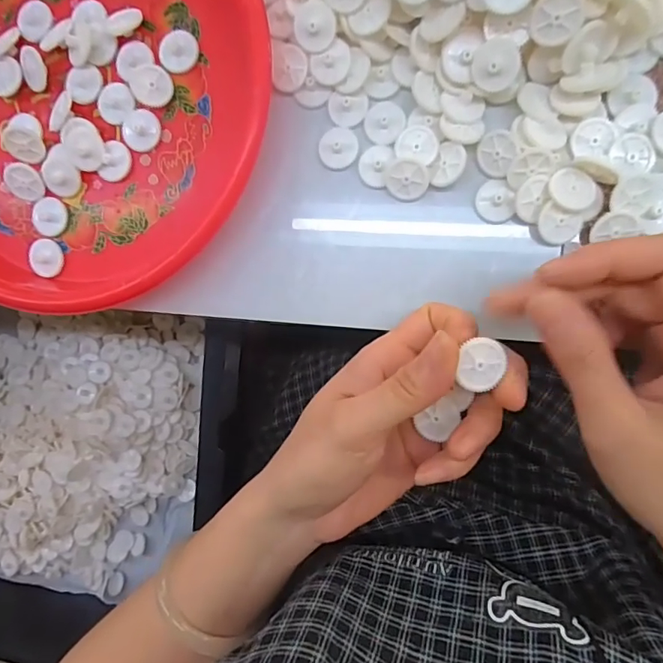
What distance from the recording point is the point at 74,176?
277mm

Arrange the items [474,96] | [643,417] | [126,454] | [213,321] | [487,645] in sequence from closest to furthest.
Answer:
[643,417] → [487,645] → [474,96] → [213,321] → [126,454]

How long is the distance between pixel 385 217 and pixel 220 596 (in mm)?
214

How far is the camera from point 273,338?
0.475m

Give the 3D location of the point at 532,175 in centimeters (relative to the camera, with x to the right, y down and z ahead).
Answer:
(9.6, -7.5, 23.5)

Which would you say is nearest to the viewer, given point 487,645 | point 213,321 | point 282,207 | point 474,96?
point 487,645

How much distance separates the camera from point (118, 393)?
1.542 feet

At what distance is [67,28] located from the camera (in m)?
0.272

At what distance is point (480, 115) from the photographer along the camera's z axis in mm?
243

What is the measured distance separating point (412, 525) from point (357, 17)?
28.3 centimetres

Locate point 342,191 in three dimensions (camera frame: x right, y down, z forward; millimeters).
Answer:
(6, -74, 260)

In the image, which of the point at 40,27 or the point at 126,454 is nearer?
the point at 40,27

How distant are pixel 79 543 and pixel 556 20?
1.965 ft

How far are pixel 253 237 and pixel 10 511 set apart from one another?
1.493 ft

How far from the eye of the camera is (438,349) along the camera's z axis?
0.192 m

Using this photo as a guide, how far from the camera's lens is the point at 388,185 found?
0.254 metres

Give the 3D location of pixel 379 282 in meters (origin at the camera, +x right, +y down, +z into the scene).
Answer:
(0.026, -0.027, 0.268)

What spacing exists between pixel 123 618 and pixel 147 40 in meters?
0.326

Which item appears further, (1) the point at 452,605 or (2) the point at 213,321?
(2) the point at 213,321

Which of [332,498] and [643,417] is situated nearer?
[643,417]

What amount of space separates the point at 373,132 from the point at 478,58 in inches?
2.31

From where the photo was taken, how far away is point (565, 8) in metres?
0.207

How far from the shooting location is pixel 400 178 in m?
0.250
